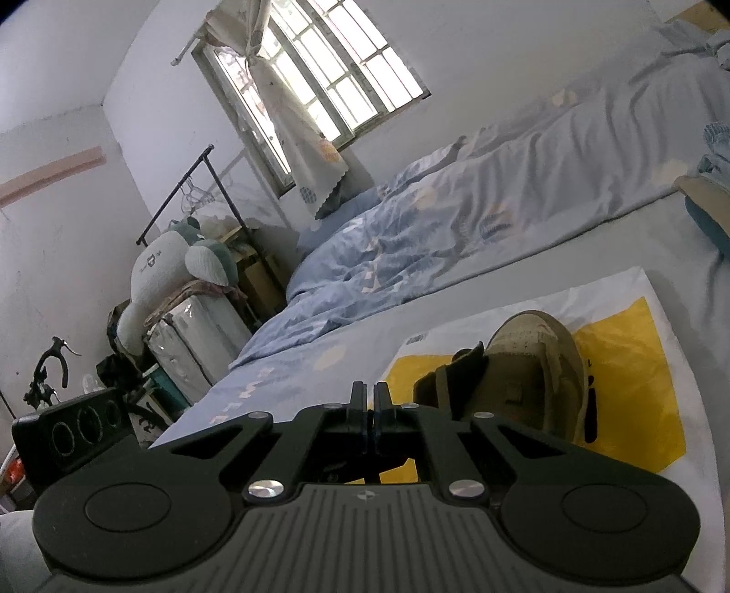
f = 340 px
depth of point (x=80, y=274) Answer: approx. 1.551 m
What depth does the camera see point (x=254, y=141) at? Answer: approx. 1.583 m
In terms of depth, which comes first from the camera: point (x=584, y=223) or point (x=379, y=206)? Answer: point (x=584, y=223)
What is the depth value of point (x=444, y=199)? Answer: approx. 0.865 m
